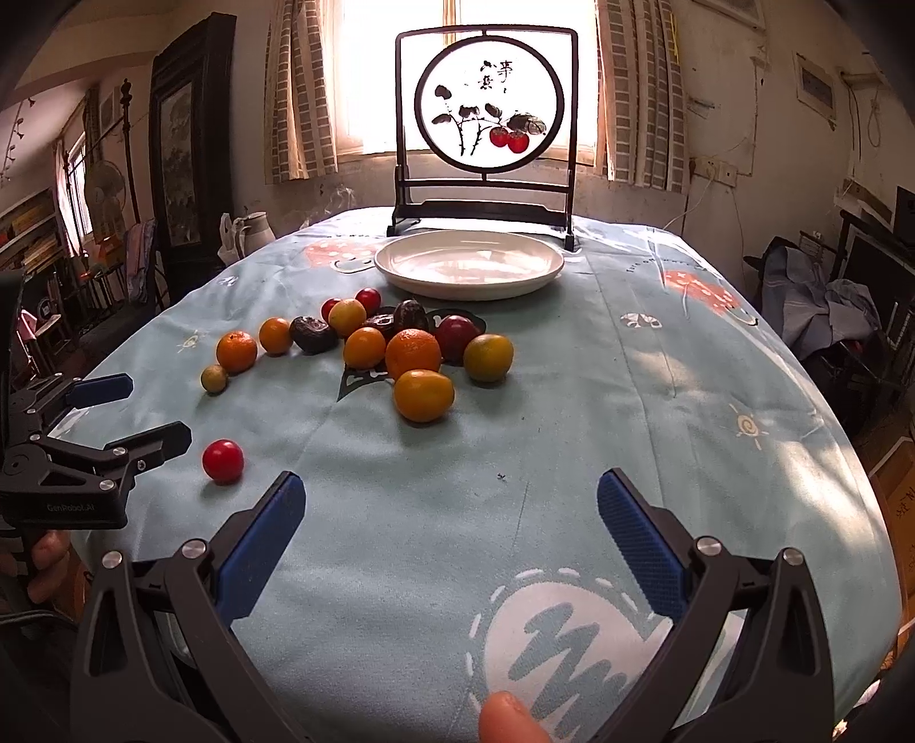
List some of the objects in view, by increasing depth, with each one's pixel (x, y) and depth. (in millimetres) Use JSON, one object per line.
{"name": "red cherry tomato", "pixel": [222, 460], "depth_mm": 191}
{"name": "orange citrus fruit", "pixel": [420, 396], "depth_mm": 237}
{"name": "orange citrus fruit", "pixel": [409, 349], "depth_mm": 264}
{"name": "yellow-green round fruit", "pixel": [214, 378], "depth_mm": 269}
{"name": "orange citrus fruit", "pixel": [488, 358], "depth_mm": 271}
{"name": "orange citrus fruit", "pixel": [237, 351], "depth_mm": 292}
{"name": "orange citrus fruit", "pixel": [365, 347], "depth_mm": 293}
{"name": "orange citrus fruit", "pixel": [274, 336], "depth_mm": 313}
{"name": "dark wrinkled fruit", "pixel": [313, 335], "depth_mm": 314}
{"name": "dark wrinkled fruit", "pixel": [409, 314], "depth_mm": 317}
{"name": "dark wrinkled fruit", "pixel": [385, 323], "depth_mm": 328}
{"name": "orange citrus fruit", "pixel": [347, 315], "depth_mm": 335}
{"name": "red cherry tomato", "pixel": [370, 298], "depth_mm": 382}
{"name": "white oval plate", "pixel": [456, 265], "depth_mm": 495}
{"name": "red cherry tomato", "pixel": [517, 142], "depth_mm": 549}
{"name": "red cherry tomato", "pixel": [498, 136], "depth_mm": 555}
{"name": "white pitcher", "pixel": [254, 231], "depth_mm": 1003}

